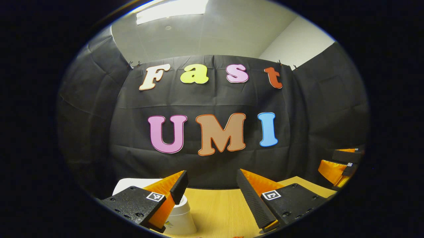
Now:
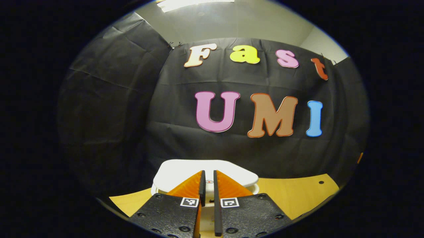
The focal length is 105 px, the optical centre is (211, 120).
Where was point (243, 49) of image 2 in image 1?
[194, 69]
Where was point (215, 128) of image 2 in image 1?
[169, 150]
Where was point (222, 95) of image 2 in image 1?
[171, 119]
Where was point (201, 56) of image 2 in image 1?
[155, 78]
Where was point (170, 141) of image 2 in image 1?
[132, 163]
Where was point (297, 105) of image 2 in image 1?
[246, 120]
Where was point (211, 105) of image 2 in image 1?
[163, 129]
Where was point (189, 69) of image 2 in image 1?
[143, 93]
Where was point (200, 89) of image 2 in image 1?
[152, 113]
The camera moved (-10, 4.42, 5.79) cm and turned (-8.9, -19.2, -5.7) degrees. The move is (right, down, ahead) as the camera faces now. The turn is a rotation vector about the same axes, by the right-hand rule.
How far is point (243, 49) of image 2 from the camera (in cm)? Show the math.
In image 1: (194, 69)
Lens distortion: too large to triangulate
Estimated depth ≈ 63.4 cm
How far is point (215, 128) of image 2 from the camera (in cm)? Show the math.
In image 1: (169, 150)
Lens distortion: too large to triangulate
Estimated depth ≈ 68.5 cm
